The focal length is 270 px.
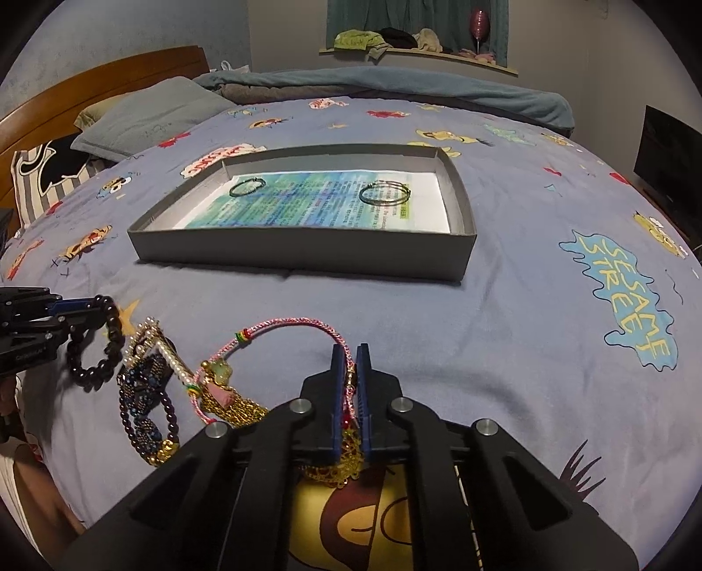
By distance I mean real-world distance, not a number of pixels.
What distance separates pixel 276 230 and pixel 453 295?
4.49 inches

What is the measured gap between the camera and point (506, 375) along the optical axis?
0.351 feet

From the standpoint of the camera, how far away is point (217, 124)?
690 millimetres

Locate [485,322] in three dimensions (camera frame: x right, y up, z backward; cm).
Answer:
(7.6, -1.9, -13.5)

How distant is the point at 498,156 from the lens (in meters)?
0.370

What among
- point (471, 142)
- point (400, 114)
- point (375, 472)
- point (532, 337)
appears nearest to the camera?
point (375, 472)

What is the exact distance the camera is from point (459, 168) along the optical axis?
0.307 m

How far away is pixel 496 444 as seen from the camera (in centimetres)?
5.7

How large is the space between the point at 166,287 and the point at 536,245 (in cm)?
30.6

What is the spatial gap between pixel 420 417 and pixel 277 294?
117 mm

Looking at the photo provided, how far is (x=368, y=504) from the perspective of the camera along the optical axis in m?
0.083

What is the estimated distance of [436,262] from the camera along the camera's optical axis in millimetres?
154

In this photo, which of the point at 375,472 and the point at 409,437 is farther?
the point at 375,472

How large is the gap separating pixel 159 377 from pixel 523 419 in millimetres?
189

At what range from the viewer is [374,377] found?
0.313ft

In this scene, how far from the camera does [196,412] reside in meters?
0.110

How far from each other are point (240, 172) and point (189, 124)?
0.739 metres

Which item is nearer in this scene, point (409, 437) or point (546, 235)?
point (409, 437)

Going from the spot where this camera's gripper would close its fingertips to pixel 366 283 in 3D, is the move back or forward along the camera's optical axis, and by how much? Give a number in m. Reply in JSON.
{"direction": "forward", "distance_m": 0.034}

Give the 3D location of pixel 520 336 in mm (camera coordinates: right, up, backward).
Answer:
(95, -26, -125)

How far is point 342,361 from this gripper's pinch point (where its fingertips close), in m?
0.024

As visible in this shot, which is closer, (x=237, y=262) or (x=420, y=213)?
(x=237, y=262)

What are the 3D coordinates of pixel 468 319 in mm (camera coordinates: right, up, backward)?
(66, -17, -138)

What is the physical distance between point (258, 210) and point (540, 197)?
1.073 feet

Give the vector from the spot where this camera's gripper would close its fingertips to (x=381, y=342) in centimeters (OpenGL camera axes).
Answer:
(1.5, 0.9, -0.2)

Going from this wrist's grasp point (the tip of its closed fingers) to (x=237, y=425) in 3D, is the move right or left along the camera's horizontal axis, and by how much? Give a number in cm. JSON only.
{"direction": "left", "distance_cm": 5.2}

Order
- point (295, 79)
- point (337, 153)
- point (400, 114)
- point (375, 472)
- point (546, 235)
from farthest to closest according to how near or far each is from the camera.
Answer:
point (295, 79) → point (400, 114) → point (337, 153) → point (546, 235) → point (375, 472)
